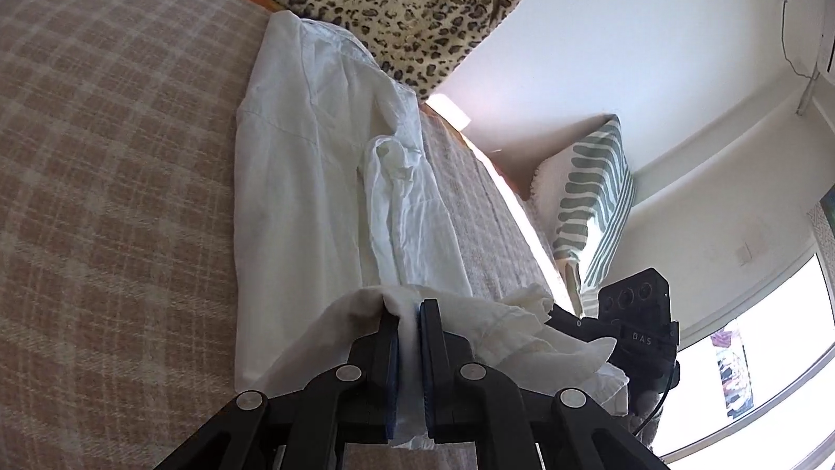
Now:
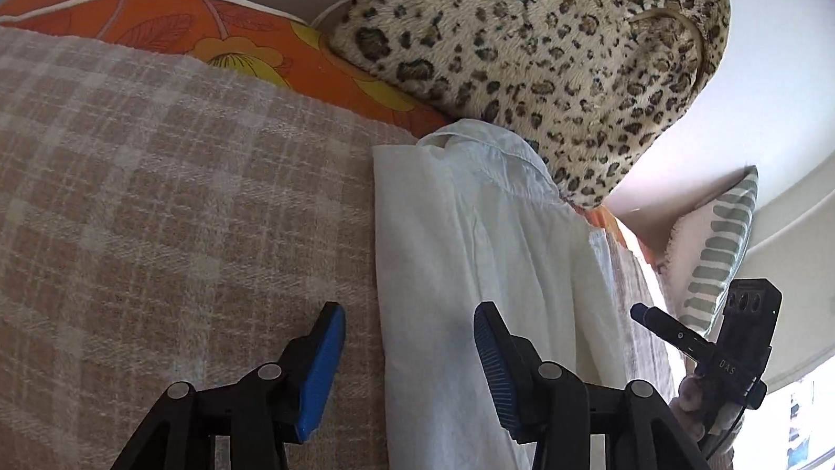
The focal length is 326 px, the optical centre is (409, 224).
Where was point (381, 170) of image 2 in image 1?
[272, 17]
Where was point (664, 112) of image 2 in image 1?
[466, 31]
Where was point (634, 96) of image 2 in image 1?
[439, 20]
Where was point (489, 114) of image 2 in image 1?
[335, 23]
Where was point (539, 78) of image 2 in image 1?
[367, 7]
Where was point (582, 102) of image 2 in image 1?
[399, 23]
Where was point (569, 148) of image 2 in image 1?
[391, 50]
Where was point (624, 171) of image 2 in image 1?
[442, 74]
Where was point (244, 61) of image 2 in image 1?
out of view
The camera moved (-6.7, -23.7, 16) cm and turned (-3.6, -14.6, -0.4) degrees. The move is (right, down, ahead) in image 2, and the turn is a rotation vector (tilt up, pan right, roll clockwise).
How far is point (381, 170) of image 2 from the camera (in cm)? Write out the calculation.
Match in image 1: (272, 17)
Lens distortion: too large to triangulate
Estimated depth: about 15.5 cm
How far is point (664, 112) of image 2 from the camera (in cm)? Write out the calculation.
Match in image 1: (466, 31)
Lens distortion: too large to triangulate
Estimated depth: about 26.7 cm
